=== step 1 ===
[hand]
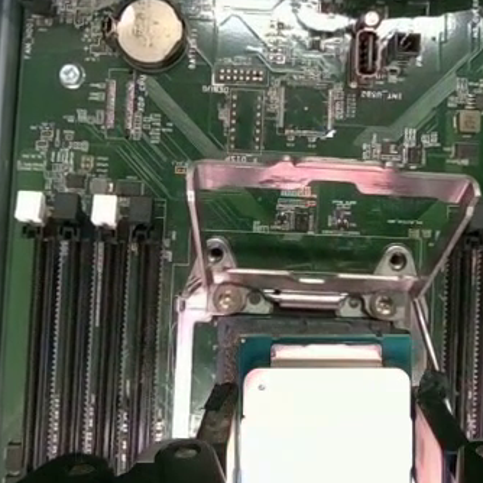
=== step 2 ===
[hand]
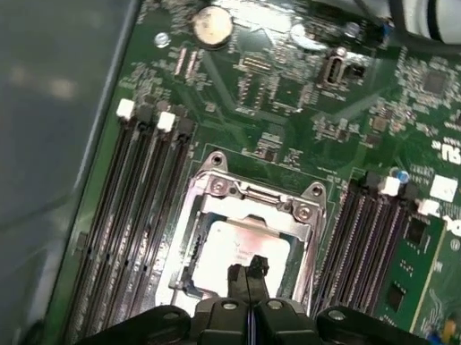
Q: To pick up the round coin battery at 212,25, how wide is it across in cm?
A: 2.0
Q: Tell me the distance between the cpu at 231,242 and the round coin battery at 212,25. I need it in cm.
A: 11.3
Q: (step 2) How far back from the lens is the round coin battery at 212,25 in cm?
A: 18.3
